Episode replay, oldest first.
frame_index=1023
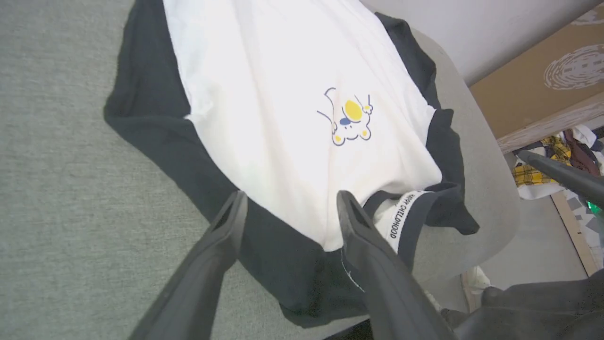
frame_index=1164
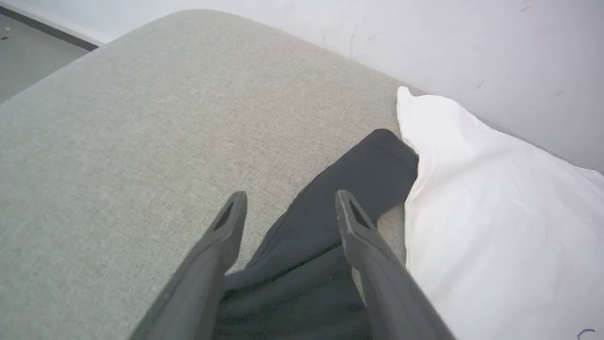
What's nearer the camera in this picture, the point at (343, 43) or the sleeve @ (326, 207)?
the sleeve @ (326, 207)

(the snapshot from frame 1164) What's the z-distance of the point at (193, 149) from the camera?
The depth is 7.7 inches.

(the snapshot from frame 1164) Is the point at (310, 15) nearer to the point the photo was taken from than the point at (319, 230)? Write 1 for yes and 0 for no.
0

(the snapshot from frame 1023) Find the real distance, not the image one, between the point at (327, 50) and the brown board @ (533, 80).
34.4 inches or so.

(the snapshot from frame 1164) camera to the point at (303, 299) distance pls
5.8 inches from the camera.

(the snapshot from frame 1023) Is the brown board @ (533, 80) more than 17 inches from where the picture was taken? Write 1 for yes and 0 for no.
1

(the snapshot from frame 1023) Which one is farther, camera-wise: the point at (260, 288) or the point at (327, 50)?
I think the point at (327, 50).

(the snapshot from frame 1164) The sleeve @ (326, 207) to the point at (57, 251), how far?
Straight line: 7.1 inches.

